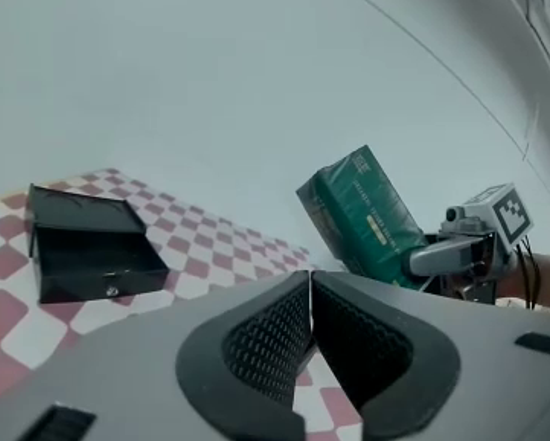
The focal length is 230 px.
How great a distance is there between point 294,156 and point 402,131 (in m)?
0.63

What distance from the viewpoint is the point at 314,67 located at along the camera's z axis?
0.89m

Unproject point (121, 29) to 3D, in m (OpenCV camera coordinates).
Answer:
(-0.734, -0.779, 0.715)

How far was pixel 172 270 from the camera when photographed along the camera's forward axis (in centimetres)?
56.7

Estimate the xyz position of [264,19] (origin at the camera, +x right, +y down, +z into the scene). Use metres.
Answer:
(-0.079, -0.887, 0.780)

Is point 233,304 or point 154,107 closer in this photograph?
point 233,304

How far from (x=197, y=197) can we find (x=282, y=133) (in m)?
0.48

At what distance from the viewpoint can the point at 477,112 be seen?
1.08 m

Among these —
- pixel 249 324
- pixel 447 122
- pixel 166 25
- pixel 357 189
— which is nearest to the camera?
pixel 249 324

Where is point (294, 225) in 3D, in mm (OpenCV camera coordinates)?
(95, 24, 1139)

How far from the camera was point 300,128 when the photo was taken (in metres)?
0.98

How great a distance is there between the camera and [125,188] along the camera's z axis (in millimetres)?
832

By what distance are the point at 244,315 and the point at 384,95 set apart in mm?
1251

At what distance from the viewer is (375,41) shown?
865 millimetres

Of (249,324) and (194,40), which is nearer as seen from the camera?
(249,324)

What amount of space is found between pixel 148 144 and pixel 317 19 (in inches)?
38.69

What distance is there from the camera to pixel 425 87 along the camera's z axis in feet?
3.23

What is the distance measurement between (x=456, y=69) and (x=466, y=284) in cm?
155.5

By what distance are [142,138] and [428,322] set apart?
1.11 m

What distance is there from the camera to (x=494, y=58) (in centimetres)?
96.4

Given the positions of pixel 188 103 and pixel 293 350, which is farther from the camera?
pixel 188 103

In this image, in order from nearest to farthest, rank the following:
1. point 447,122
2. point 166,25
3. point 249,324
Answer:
point 249,324, point 166,25, point 447,122

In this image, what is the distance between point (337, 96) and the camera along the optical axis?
947 millimetres
